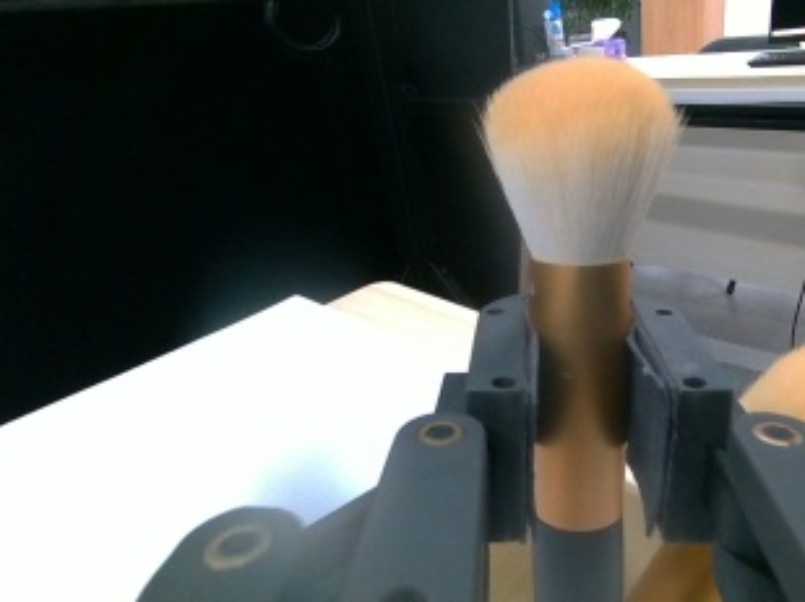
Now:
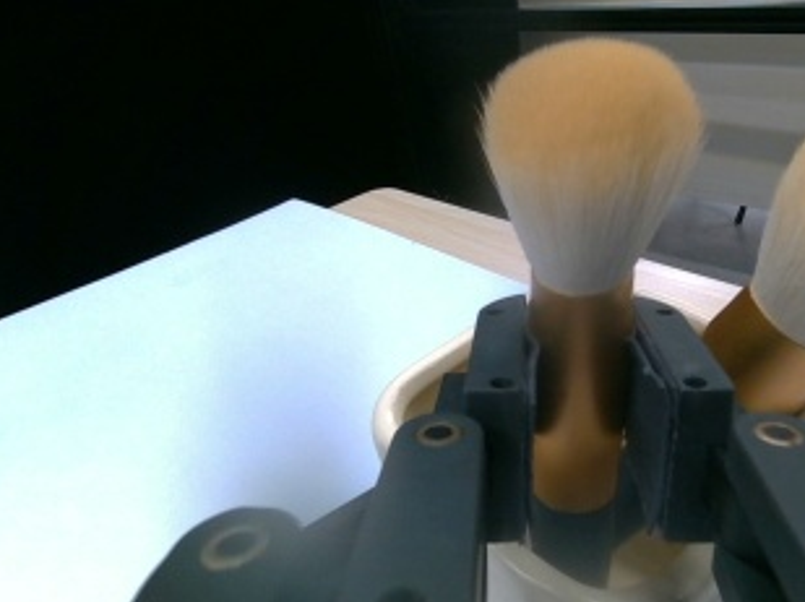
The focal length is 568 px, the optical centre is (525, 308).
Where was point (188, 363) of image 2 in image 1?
[188, 475]
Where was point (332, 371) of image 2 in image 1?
[328, 487]
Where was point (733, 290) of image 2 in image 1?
hidden
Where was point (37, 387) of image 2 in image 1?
[37, 499]
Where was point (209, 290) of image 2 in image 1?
[211, 393]
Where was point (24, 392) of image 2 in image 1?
[24, 505]
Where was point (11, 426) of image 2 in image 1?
[9, 544]
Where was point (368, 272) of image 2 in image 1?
[366, 377]
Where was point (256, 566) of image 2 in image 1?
on the gripper
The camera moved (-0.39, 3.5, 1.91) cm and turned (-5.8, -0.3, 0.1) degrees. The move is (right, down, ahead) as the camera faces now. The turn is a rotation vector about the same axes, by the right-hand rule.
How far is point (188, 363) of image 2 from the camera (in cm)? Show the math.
In image 1: (188, 475)
Lens distortion: small
With the camera's turn undone = (188, 475) rotated by (5.8, 0.3, -0.1) degrees = (200, 414)
Shift in y = 414 − 363 = 51 px
Pixels from centre = 414 − 308 = 106 px
Depth = (focal length × move down − pixels from centre × move ahead) ÷ shift = (568 × 3.5 − 106 × 1.91) ÷ 51 = (1988 − 202.46) ÷ 51 = 1785.54 ÷ 51 = 35.0 cm
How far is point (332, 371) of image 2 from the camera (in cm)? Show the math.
In image 1: (328, 487)
Lens distortion: small
With the camera's turn undone = (328, 487) rotated by (5.8, 0.3, -0.1) degrees = (337, 426)
Shift in y = 426 − 371 = 55 px
Pixels from centre = 426 − 308 = 118 px
Depth = (focal length × move down − pixels from centre × move ahead) ÷ shift = (568 × 3.5 − 118 × 1.91) ÷ 55 = (1988 − 225.38) ÷ 55 = 1762.62 ÷ 55 = 32.0 cm
